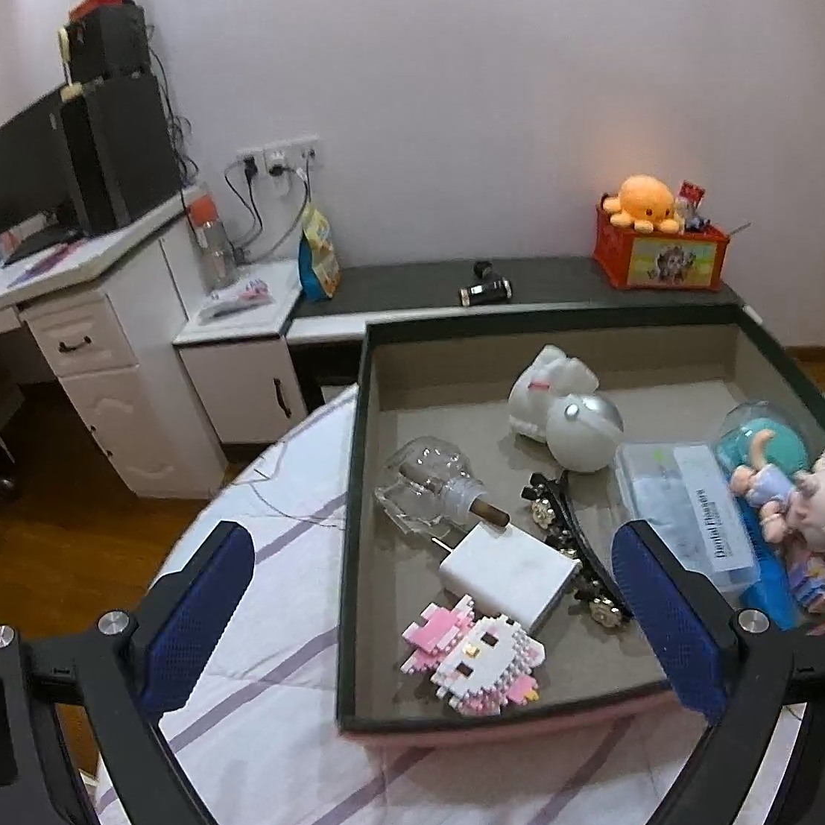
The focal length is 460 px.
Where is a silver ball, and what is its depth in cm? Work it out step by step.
Location: (564, 405)
Endpoints: (585, 394), (585, 473)
Size in pixels = 473 - 394 = 79 px
Physical size ≈ 4.2 cm
Distance = focal length · physical size / size in pixels = 460 · 4.2 / 79 = 24.5 cm
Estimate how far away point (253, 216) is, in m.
1.165
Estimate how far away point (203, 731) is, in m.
0.148
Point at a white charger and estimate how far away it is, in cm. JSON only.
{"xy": [504, 568], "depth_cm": 18.7}
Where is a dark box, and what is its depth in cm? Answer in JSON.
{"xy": [356, 469], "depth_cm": 20.8}
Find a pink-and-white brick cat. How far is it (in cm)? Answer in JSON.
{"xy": [473, 651], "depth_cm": 15.5}
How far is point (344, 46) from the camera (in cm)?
88.7
